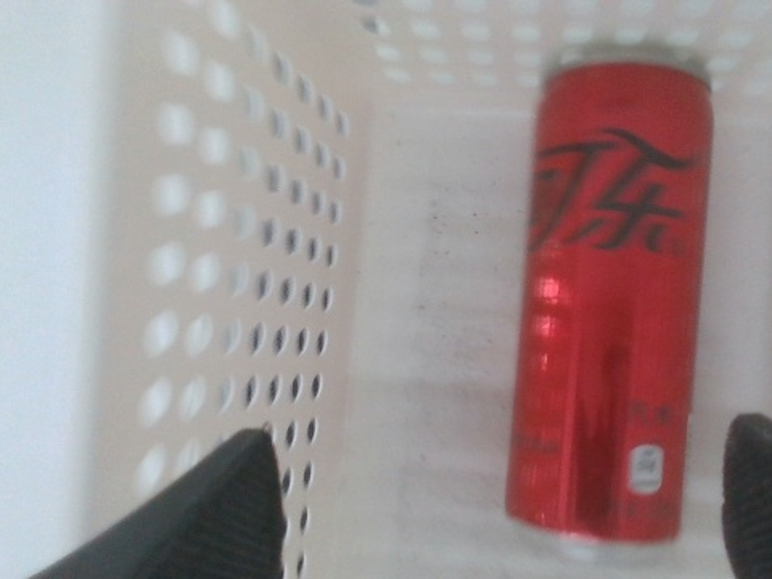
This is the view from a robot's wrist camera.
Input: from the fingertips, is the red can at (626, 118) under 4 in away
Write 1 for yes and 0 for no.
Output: 0
